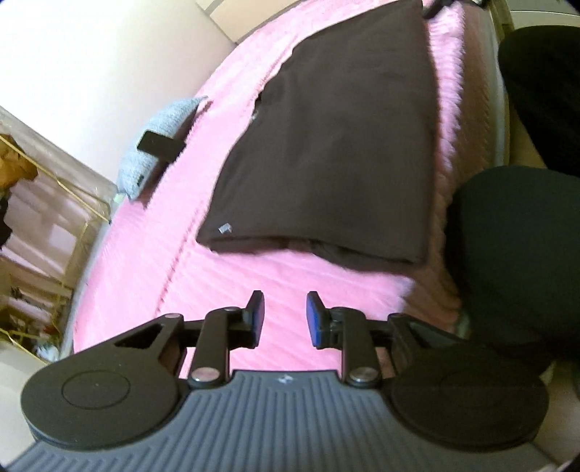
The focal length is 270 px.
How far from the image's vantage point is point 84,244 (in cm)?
152.5

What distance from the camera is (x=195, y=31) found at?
1.227m

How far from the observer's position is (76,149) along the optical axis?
107.2cm

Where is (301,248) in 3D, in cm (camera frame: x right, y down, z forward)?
(1.1, 0.4, 26.8)

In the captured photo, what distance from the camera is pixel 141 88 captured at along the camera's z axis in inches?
46.60

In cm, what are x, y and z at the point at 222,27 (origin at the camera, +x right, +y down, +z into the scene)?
(-44.6, -141.6, 129.5)

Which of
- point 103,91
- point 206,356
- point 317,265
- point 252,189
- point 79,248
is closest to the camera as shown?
point 206,356

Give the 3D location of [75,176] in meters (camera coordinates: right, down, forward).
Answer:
(-1.442, -0.454, 1.341)

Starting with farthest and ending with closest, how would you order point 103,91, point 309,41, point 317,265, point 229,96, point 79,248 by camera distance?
point 79,248, point 103,91, point 229,96, point 309,41, point 317,265

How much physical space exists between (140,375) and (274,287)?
215 millimetres

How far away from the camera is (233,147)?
0.443m

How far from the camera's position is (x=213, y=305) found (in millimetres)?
324

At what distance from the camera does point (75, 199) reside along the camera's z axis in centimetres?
144.3

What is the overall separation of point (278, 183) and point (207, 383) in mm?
265

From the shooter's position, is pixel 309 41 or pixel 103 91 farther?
pixel 103 91

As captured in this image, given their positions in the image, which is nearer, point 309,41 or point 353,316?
point 353,316

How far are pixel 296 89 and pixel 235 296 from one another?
1.114 feet

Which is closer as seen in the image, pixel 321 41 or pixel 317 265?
pixel 317 265

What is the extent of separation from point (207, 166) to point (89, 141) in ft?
3.806

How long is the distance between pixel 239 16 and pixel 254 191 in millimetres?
1677

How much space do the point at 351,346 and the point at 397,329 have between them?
0.80 inches

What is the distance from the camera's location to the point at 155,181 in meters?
0.815

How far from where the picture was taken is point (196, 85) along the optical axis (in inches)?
53.91
